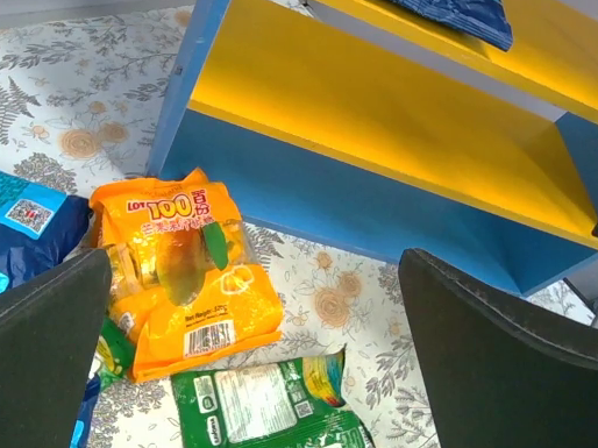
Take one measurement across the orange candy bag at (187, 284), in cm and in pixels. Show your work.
True size ≈ 17.2 cm
Edge pixels: (153, 178), (211, 360)
Size in the image = √((211 − 153)² + (360 − 178)²) = 191 px
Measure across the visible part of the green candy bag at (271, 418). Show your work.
True size ≈ 13.9 cm
Edge pixels: (182, 430), (349, 409)
Size in the image = √((349 − 182)² + (430 − 409)²) = 168 px
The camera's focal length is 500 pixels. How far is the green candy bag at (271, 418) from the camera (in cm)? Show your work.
Depth = focal length × true size ÷ size in the image = 500 × 13.9 ÷ 168 = 41.4 cm
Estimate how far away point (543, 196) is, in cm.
55.3
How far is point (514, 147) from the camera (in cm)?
59.3
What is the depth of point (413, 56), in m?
0.83
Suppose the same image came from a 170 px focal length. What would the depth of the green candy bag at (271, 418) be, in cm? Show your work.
Depth = focal length × true size ÷ size in the image = 170 × 13.9 ÷ 168 = 14.1 cm
